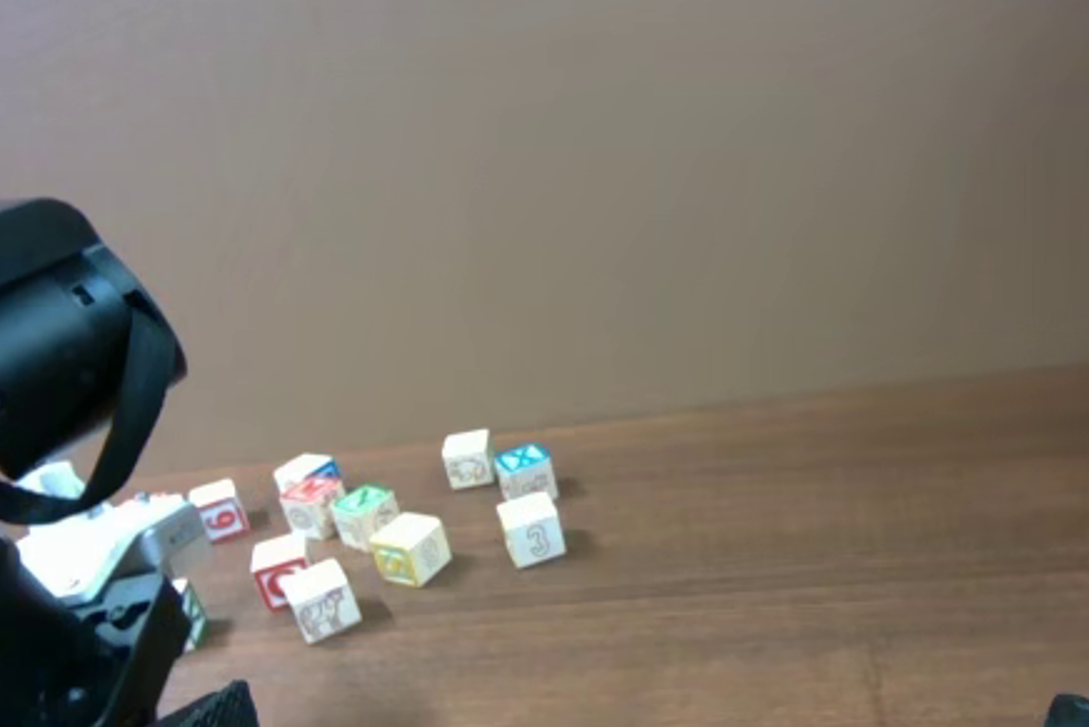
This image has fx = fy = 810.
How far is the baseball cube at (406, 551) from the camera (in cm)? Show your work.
True span ≈ 4.5 cm
Edges: (383, 575), (438, 521)
Span in the image = √((438 - 383)² + (575 - 521)²) = 77 px
Depth = focal length × true span / span in the image = 810 × 4.5 / 77 = 47.3 cm
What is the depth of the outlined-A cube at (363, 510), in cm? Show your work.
True span ≈ 4.1 cm
Edges: (341, 539), (381, 488)
Span in the image = √((381 - 341)² + (539 - 488)²) = 65 px
Depth = focal length × true span / span in the image = 810 × 4.1 / 65 = 51.1 cm
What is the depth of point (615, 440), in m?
0.611
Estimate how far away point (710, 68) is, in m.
0.538
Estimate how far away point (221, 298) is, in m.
0.616
